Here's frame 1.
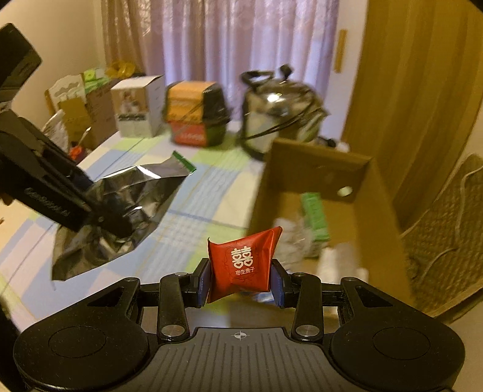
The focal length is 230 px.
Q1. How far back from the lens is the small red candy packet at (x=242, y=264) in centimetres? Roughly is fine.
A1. Looks like 13 cm.

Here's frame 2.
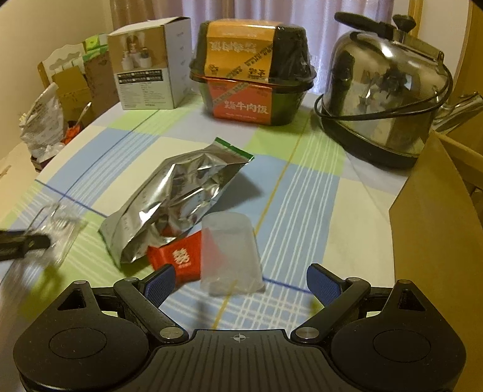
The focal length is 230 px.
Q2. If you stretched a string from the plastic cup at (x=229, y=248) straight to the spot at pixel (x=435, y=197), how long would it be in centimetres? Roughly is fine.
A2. Looks like 20 cm.

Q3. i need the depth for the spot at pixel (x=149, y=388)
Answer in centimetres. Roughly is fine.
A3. I'd estimate 3 cm.

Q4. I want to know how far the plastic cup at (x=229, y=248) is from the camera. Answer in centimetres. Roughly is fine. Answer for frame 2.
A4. Close to 22 cm.

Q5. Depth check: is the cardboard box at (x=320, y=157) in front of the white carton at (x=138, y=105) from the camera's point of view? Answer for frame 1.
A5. yes

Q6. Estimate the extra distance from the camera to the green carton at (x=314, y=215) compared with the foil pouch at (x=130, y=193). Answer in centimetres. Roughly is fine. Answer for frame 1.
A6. It's 20 cm farther away.

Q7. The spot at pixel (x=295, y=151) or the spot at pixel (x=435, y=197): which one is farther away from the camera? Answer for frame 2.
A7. The spot at pixel (x=295, y=151) is further.

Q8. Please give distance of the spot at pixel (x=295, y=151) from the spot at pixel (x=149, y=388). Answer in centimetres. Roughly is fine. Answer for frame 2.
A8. Just about 34 cm.

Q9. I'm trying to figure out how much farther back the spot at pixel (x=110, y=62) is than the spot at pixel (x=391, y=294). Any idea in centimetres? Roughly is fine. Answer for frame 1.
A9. I'd say 131 cm.

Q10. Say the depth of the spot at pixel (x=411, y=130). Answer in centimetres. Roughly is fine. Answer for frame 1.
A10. Close to 60 cm.

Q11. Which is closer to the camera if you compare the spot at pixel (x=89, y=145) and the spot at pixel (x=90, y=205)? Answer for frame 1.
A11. The spot at pixel (x=90, y=205) is closer.

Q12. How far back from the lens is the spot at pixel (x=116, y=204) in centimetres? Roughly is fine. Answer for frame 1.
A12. Close to 18 cm.

